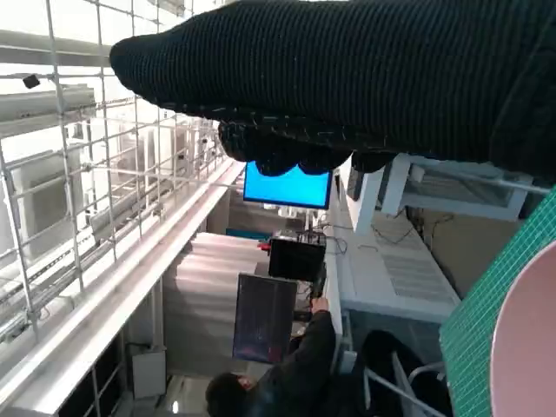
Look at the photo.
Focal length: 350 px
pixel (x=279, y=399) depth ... 124.2 centimetres.
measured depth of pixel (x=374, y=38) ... 8.5 centimetres.
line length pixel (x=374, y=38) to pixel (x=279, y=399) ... 136.6 centimetres.
